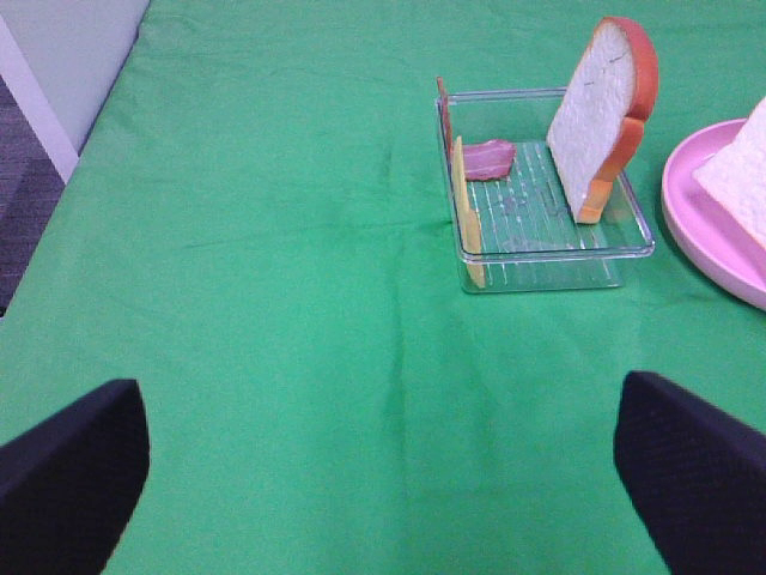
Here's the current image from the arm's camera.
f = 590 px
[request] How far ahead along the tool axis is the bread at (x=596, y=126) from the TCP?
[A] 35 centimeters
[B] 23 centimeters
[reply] [A]
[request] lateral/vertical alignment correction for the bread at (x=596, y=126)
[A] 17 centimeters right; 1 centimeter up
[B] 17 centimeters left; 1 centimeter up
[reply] [A]
